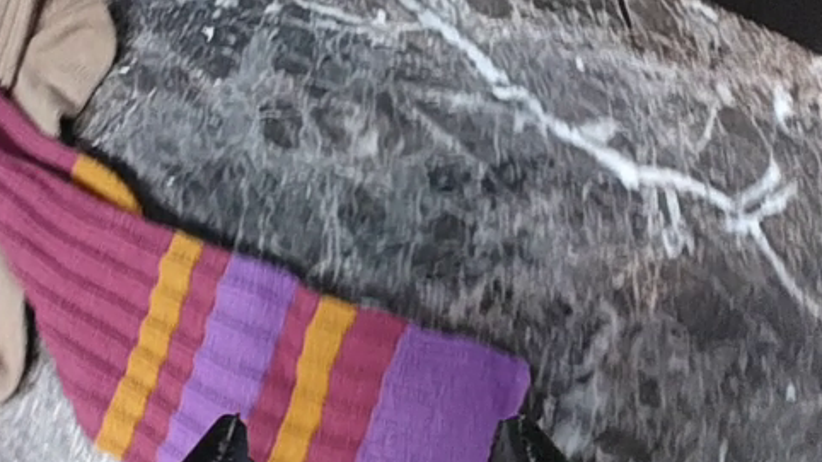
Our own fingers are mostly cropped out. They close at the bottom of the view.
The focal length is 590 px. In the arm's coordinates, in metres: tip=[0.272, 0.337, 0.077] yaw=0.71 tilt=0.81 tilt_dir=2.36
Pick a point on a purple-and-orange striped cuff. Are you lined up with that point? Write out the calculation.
Purple-and-orange striped cuff: pixel (340, 421)
Going straight down, the gripper lands at: (396, 412)
Offset right in the picture: about -0.016 m
Offset up in the picture: about -0.003 m
Picture right, in the arm's axes = (cos(yaw), sin(yaw)) = (cos(0.71), sin(0.71)) = (0.758, 0.652)
Picture up, in the arm's axes = (-sin(yaw), cos(yaw)) = (-0.652, 0.758)
Move = offset right * picture right + offset up * picture up = -0.016 * (0.758, 0.652) + (-0.003) * (-0.652, 0.758) = (-0.010, -0.013) m
Target = tip + move = (0.272, 0.337) + (-0.010, -0.013) = (0.262, 0.324) m
Distance to move = sqrt((-0.010)^2 + (-0.013)^2) = 0.016 m
Lined up (within 0.02 m)? 0.016 < 0.02, so yes
